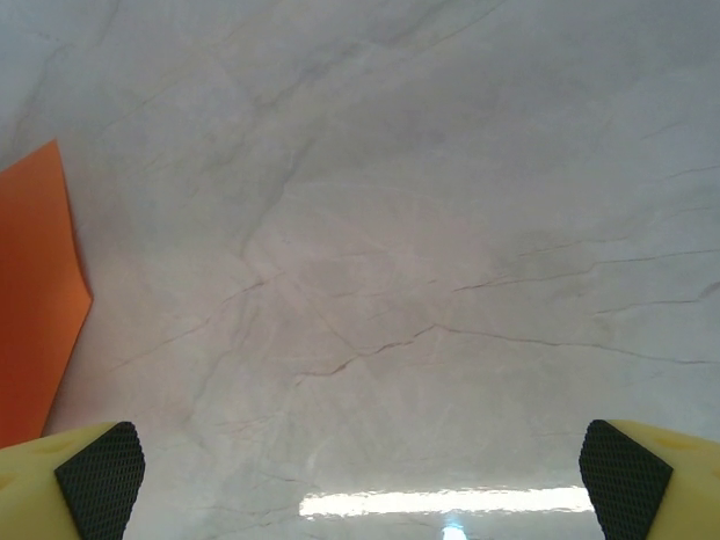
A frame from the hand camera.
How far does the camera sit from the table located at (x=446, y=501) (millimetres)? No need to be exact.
183 mm
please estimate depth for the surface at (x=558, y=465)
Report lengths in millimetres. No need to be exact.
168 mm
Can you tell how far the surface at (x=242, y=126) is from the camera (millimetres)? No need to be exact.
213 mm
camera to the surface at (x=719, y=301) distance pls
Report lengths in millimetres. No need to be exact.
150 mm
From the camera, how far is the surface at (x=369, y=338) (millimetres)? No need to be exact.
193 mm
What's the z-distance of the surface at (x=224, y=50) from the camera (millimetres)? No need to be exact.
216 mm
